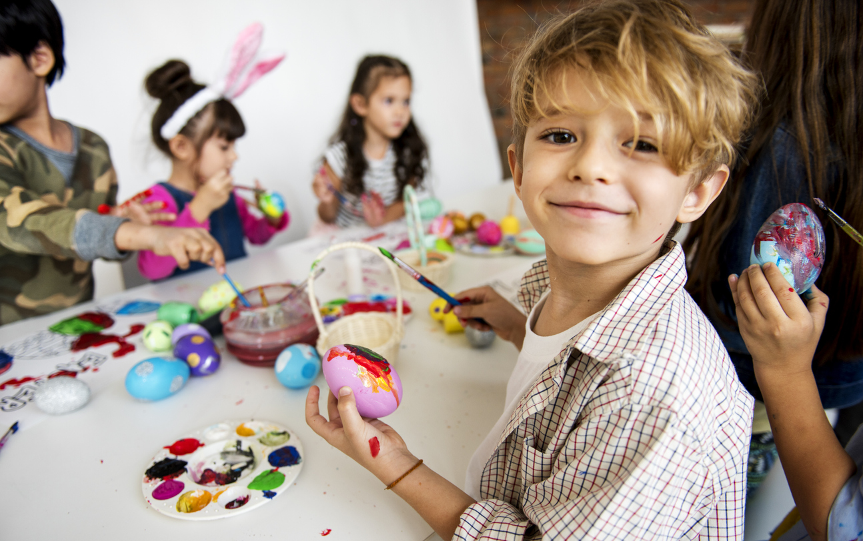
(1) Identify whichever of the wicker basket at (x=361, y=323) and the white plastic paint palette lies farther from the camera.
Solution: The wicker basket
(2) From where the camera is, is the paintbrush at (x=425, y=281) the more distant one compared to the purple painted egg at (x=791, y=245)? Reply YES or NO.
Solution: YES
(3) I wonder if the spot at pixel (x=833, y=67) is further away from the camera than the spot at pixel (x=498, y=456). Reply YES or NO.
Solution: YES
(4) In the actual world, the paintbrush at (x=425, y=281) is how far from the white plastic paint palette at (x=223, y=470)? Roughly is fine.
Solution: 271 mm
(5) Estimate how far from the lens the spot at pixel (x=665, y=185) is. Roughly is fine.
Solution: 415 mm
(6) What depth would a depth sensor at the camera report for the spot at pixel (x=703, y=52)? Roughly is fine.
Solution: 400 mm
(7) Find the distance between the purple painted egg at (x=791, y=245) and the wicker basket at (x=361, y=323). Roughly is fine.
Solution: 448 mm
